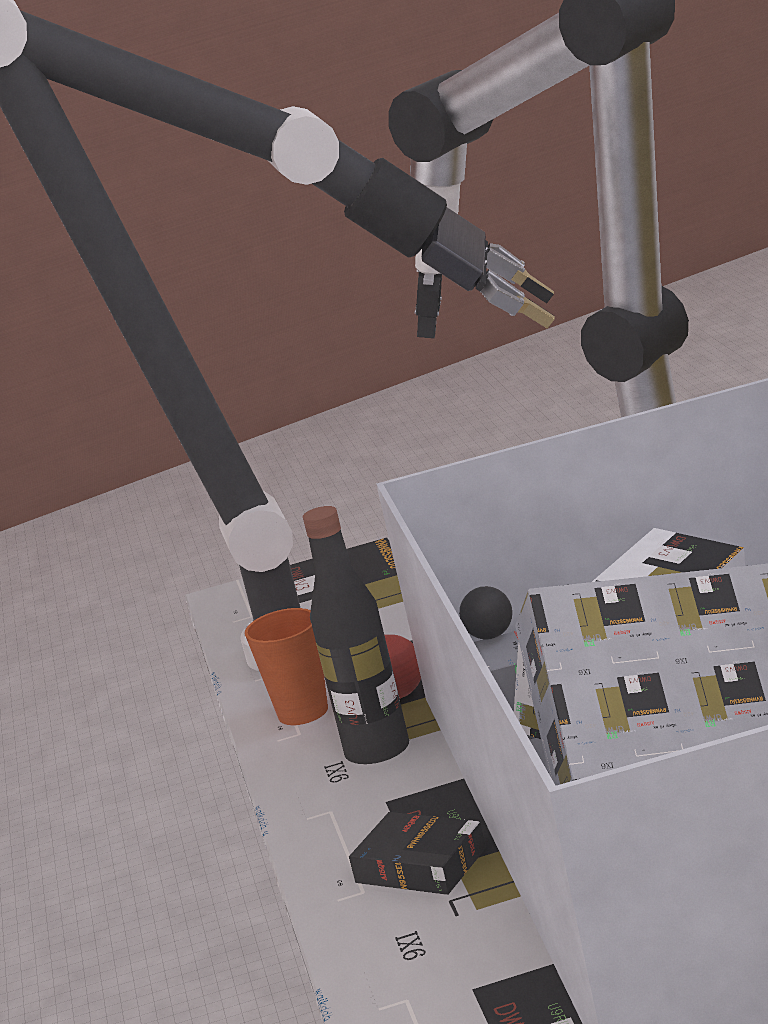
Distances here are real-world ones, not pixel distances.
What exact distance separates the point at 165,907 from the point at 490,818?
1641 millimetres

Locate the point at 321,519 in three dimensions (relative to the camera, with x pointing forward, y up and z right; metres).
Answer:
(1.709, -0.006, -0.053)

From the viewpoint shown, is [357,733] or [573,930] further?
[357,733]

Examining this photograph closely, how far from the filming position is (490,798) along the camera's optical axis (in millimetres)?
1563

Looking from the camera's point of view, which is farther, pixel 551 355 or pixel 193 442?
pixel 551 355

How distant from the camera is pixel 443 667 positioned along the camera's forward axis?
1646mm

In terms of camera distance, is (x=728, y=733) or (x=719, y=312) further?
(x=719, y=312)

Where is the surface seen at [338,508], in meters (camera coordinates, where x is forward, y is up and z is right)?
(4.569, 0.008, -0.103)

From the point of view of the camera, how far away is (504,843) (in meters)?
1.551

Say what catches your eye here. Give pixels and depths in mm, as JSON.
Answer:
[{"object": "ball", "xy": [486, 612], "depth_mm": 1755}, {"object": "cup", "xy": [289, 664], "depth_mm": 1847}]

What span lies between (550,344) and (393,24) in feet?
3.056

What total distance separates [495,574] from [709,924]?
1.951 feet

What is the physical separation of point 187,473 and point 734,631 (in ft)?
11.910

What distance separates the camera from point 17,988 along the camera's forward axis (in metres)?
3.019

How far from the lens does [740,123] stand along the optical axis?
220.54 inches

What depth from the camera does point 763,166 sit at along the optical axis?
18.609ft

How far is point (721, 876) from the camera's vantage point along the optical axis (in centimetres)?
127.8

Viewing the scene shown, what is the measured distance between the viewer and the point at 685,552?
1.773m
